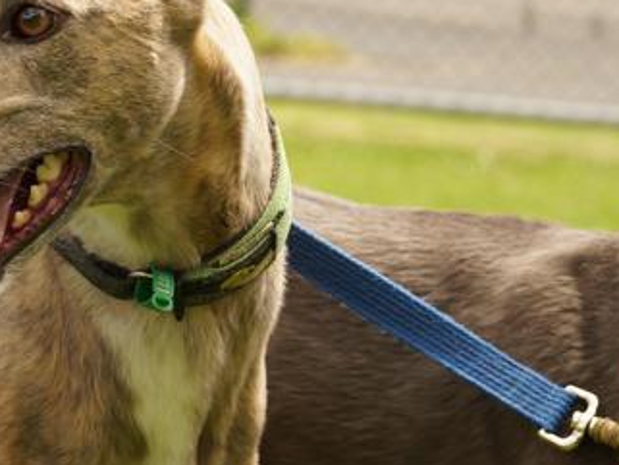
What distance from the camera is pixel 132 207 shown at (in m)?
3.11

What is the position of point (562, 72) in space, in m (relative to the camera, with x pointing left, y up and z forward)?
(-1.53, 0.97, 13.50)

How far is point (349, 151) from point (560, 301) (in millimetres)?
7405

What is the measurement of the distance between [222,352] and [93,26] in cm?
58

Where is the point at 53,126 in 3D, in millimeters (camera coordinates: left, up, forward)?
(336, 139, 2917)

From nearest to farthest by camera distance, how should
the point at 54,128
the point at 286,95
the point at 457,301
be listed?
the point at 54,128
the point at 457,301
the point at 286,95

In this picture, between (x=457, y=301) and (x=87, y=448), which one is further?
(x=457, y=301)

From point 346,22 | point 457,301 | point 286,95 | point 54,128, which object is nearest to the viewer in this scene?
point 54,128

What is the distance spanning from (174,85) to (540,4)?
11937 millimetres

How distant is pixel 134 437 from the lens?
3.20m

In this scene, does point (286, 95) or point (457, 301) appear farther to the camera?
point (286, 95)

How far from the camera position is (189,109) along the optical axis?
3.08 metres

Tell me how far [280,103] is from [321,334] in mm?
8546

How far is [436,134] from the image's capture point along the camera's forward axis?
12.0m

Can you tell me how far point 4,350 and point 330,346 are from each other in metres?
0.91

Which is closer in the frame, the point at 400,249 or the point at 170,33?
the point at 170,33

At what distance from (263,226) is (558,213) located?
6746mm

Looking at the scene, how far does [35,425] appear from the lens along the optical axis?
3169 mm

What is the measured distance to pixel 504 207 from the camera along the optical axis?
9.85 m

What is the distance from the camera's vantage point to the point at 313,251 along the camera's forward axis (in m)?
3.72

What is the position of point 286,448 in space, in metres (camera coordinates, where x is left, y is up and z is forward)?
(0.04, -0.38, 3.93)

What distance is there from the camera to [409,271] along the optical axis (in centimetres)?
398

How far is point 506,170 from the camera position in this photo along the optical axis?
10947mm
